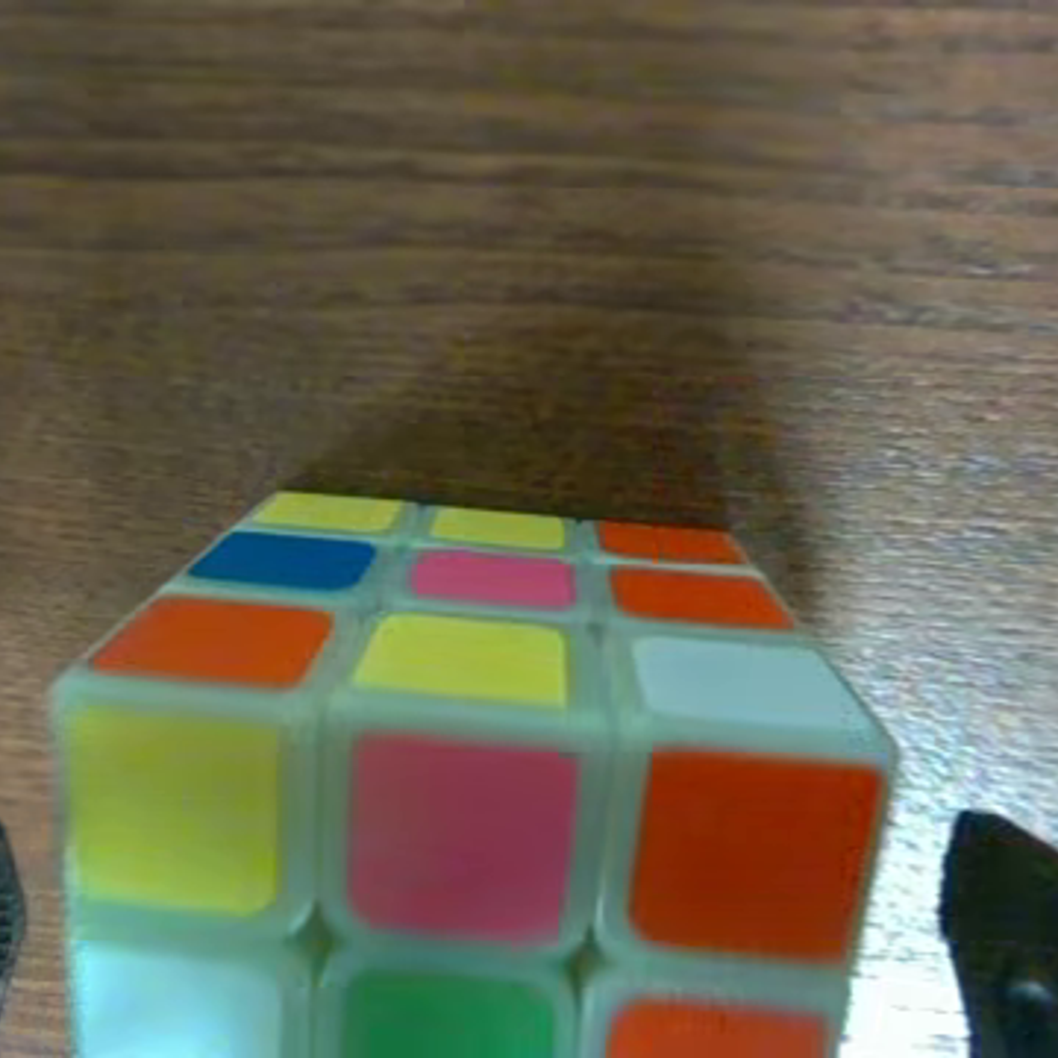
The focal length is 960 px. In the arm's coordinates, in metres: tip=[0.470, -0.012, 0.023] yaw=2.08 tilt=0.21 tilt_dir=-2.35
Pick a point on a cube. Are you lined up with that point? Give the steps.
Cube: pixel (427, 1003)
Going straight down, the gripper lands at: (470, 740)
Offset right in the picture: about 0.000 m
Offset up in the picture: about 0.007 m, after correcting for the viewing angle (in raw pixels, the point is below the landing spot)
Picture right, in the arm's axes = (cos(yaw), sin(yaw)) = (cos(2.08), sin(2.08)) = (-0.487, 0.873)
Picture up, in the arm's axes = (-sin(yaw), cos(yaw)) = (-0.873, -0.487)
Move = offset right * picture right + offset up * picture up = 0.000 * (-0.487, 0.873) + 0.007 * (-0.873, -0.487) = (-0.006, -0.003) m
Goal = tip + move = (0.470, -0.012) + (-0.006, -0.003) = (0.464, -0.015) m
Distance to move = sqrt((-0.006)^2 + (-0.003)^2) = 0.007 m
Lined up (within 0.02 m)? 0.007 < 0.02, so yes
